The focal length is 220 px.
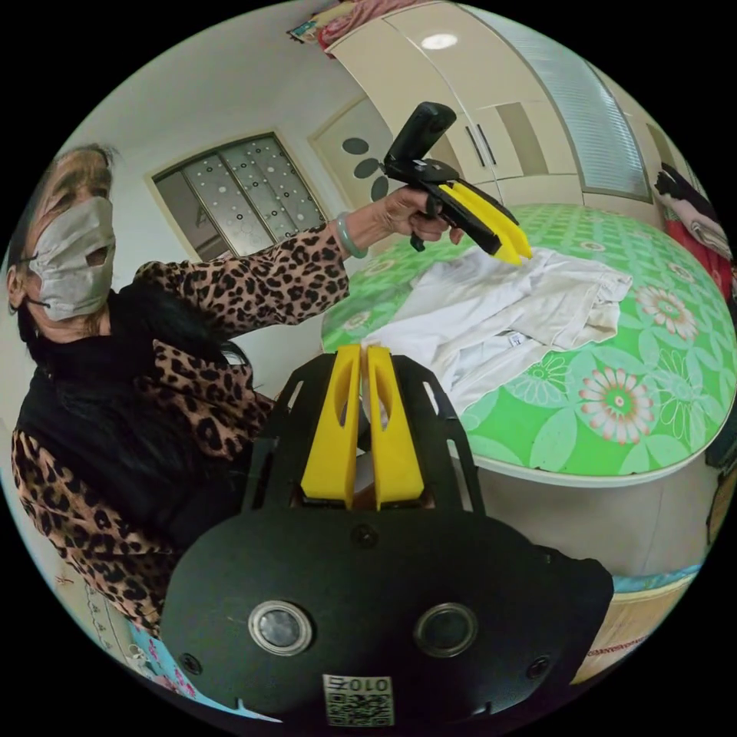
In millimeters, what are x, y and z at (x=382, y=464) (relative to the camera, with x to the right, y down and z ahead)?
(4, 28, 67)

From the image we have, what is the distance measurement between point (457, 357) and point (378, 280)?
0.367 m

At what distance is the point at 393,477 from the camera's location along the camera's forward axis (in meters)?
0.064

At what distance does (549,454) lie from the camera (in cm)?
11.3

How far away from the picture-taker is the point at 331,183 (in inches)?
59.63

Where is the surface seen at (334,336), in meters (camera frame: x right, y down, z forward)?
(-0.063, -0.073, 0.379)

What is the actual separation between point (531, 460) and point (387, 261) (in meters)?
0.631

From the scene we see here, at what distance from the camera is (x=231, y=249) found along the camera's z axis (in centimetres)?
125.8

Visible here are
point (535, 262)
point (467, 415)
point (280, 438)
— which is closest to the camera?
point (280, 438)

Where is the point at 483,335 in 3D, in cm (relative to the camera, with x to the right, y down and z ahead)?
(11.5, -4.2, 19.9)

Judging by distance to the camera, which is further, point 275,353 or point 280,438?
point 275,353

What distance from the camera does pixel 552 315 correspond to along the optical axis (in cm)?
16.5

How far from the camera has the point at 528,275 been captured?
0.224m

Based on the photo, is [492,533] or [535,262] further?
[535,262]

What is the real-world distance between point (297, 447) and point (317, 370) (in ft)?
0.136

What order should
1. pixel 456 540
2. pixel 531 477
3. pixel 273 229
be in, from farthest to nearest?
1. pixel 273 229
2. pixel 531 477
3. pixel 456 540

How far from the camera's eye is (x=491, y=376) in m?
0.178

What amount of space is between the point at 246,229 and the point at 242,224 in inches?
2.24

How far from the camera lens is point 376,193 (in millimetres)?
1418

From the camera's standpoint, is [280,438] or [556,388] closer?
[280,438]

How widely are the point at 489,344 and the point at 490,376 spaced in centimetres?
3.6

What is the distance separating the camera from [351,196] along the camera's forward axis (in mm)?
1544

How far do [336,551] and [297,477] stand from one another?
0.027 meters
